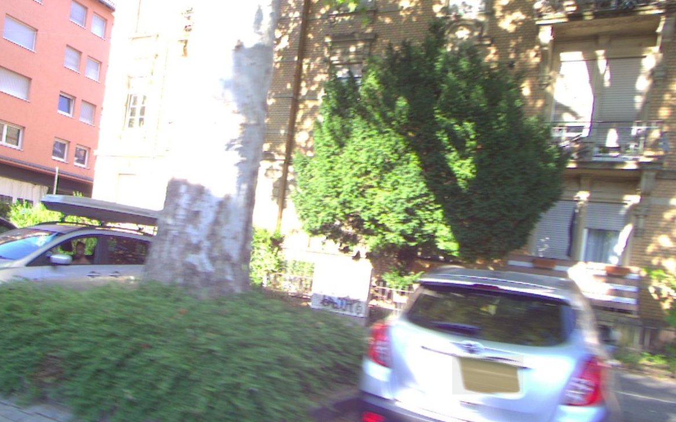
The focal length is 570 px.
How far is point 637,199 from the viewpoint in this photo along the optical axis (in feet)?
50.1

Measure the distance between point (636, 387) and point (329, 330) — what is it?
21.7ft

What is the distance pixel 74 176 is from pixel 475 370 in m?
36.4

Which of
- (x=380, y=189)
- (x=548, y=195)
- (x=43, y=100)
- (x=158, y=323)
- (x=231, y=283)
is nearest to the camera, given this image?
(x=158, y=323)

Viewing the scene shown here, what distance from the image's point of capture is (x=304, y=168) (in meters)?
15.0

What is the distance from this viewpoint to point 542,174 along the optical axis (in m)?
12.4

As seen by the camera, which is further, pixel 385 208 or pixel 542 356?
pixel 385 208

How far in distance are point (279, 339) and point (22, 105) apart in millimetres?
32436

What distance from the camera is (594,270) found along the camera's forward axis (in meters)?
13.7

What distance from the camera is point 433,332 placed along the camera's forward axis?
4.10m

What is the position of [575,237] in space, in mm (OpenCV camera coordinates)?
(5406, 631, 13931)

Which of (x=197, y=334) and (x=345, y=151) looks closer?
(x=197, y=334)

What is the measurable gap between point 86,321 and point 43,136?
107 ft

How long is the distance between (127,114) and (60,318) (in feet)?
65.0

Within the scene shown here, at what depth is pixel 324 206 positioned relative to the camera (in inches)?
541

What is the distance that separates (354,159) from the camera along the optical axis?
13.3 meters

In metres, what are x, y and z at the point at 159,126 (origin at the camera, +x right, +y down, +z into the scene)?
(-7.05, -3.23, 21.91)

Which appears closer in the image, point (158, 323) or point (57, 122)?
point (158, 323)

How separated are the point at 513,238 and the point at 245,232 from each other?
801 cm

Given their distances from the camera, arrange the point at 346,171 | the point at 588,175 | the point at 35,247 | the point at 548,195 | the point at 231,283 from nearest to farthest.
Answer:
the point at 231,283, the point at 35,247, the point at 548,195, the point at 346,171, the point at 588,175

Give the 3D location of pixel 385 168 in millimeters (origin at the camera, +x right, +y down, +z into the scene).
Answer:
(1024, -893, 12916)

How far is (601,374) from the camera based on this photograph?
3.85 meters

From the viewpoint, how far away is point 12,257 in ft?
23.9
